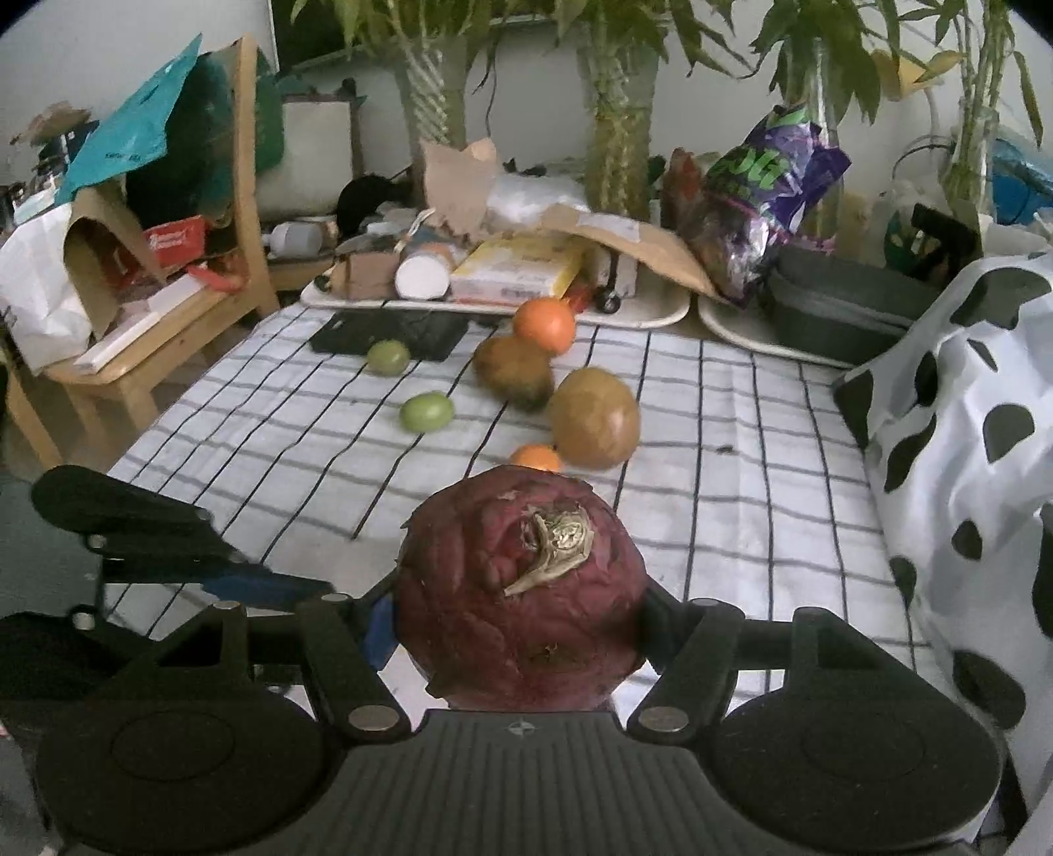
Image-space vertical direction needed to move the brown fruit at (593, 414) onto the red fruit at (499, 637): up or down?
down
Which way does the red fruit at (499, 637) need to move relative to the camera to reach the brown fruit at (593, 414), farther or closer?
farther
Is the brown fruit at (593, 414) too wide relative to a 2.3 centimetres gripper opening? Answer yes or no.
Yes.
